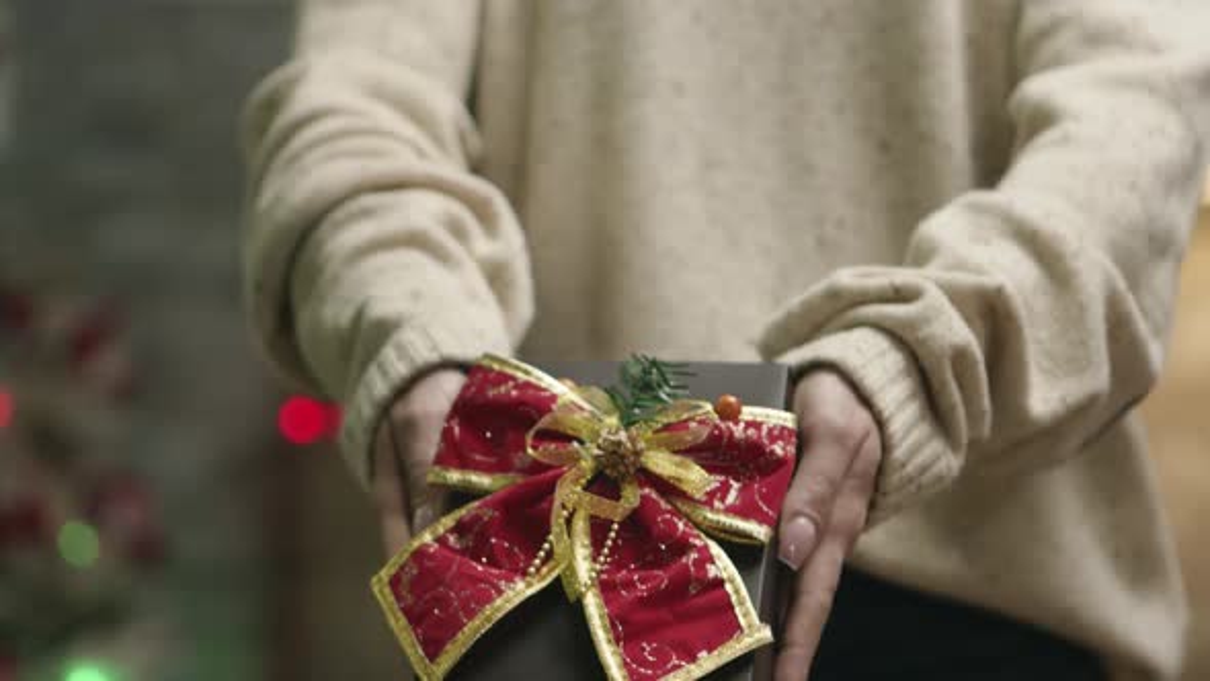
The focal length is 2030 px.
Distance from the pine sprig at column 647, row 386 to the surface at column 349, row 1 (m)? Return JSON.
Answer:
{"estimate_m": 0.49}
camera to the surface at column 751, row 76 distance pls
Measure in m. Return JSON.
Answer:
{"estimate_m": 1.34}
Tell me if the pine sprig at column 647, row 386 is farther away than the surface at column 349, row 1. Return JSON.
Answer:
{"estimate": false}
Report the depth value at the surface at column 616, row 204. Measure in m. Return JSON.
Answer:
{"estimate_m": 1.33}
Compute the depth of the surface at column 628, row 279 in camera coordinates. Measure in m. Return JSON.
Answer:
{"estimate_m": 1.31}
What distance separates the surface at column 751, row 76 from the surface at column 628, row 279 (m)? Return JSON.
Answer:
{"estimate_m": 0.16}
